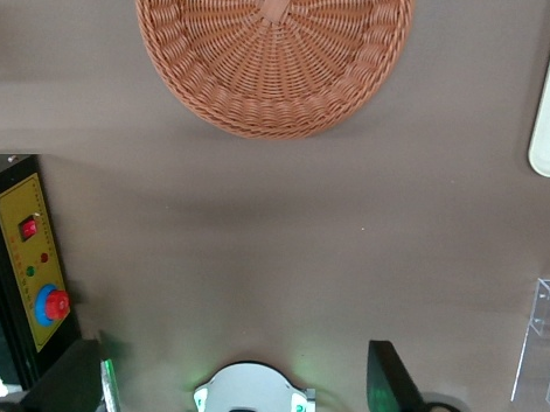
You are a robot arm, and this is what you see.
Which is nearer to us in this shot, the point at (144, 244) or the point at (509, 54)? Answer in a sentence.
The point at (144, 244) and the point at (509, 54) differ in depth, and the closer of them is the point at (509, 54).
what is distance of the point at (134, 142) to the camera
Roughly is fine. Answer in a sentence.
The point at (134, 142) appears at a camera distance of 60 centimeters.
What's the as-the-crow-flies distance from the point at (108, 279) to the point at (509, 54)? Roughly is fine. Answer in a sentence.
The point at (108, 279) and the point at (509, 54) are 63 centimeters apart.
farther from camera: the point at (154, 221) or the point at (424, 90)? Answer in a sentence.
Between the point at (154, 221) and the point at (424, 90), the one lying at greater depth is the point at (154, 221).
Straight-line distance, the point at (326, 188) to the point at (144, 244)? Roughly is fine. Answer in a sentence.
The vector from the point at (326, 188) to the point at (144, 244) has a length of 28 centimeters.
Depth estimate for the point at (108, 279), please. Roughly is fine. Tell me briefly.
The point at (108, 279) sits 69 centimeters from the camera.
